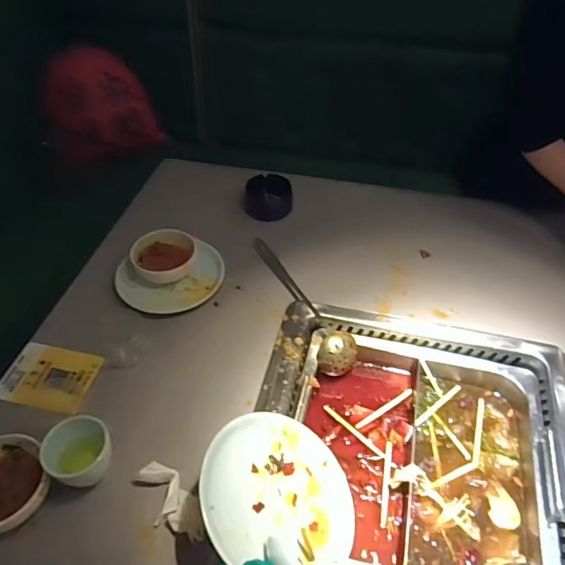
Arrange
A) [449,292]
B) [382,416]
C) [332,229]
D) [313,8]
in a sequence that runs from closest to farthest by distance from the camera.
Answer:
[382,416] < [449,292] < [332,229] < [313,8]

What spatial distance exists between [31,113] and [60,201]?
28.0cm

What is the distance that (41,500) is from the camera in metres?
0.556

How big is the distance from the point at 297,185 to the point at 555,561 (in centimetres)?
81.7

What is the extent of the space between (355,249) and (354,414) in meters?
0.317

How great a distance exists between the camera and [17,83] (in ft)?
4.946

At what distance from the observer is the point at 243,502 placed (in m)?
0.496

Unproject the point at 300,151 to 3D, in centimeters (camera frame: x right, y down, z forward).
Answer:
(7.1, -53.1, 194.8)

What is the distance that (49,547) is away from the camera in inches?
22.00

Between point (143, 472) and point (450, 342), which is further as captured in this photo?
point (450, 342)

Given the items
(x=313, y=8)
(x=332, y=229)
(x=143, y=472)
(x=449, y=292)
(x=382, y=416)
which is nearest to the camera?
(x=143, y=472)

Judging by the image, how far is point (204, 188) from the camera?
1014mm

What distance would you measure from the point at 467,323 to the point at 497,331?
47 millimetres

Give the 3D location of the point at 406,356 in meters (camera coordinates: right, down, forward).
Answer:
(0.192, 0.115, 0.749)

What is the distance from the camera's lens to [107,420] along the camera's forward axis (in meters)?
0.650

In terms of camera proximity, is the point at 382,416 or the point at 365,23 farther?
the point at 365,23

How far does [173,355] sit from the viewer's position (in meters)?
0.748

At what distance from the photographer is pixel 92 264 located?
2.750ft

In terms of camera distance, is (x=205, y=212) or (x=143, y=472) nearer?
(x=143, y=472)

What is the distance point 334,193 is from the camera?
106.0cm

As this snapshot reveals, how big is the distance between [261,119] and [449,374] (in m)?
1.396

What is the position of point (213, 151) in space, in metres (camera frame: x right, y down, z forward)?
(-0.267, -0.503, 1.858)

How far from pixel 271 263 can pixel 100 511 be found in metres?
0.465
